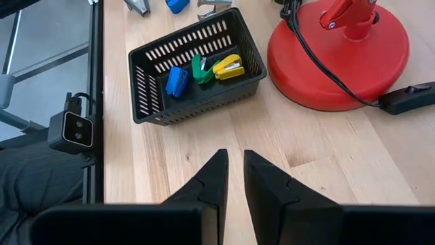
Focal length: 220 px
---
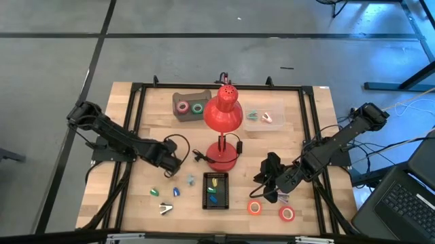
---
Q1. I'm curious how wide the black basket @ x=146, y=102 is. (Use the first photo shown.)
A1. About 10.4 cm

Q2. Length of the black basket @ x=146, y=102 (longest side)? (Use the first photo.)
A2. About 15.1 cm

